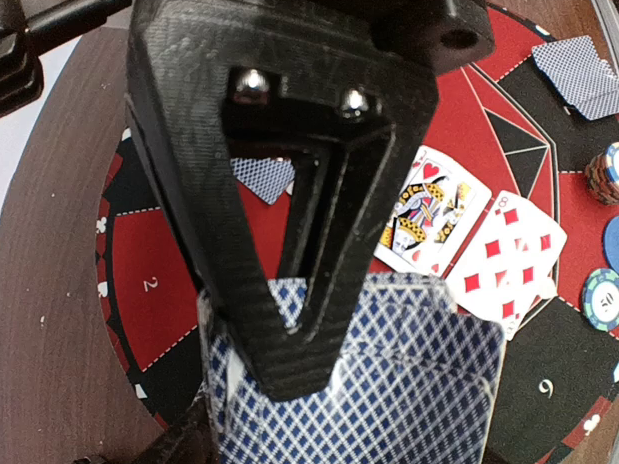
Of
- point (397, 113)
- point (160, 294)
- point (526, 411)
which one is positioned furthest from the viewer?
point (160, 294)

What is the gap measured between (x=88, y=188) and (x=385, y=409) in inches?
13.31

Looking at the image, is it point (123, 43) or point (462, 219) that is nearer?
point (462, 219)

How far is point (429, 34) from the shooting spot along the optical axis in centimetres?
5.2

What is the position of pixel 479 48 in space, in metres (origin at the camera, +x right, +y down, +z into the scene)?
(0.034, -0.037, 0.055)

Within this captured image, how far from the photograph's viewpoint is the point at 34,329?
26.9cm

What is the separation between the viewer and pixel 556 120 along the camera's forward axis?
20.7 centimetres

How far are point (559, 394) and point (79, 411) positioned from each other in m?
0.40

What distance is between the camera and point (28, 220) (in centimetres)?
30.8

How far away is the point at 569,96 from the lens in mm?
201

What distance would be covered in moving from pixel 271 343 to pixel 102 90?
406mm

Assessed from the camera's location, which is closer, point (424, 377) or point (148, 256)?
point (424, 377)

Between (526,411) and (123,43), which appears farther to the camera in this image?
(123,43)

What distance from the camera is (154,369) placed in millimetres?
226

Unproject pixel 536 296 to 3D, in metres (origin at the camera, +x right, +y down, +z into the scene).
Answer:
(0.149, 0.041, 0.183)

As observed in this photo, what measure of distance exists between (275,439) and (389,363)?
3.4cm

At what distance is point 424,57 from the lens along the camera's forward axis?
60 mm

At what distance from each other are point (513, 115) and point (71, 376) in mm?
447

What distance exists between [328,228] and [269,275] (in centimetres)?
15.6

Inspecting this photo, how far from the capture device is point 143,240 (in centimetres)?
25.5

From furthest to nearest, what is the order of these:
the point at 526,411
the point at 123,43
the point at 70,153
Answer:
1. the point at 123,43
2. the point at 70,153
3. the point at 526,411

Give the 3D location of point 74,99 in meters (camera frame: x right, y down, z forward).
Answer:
(-0.304, -0.173, 0.340)

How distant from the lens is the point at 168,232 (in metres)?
0.25
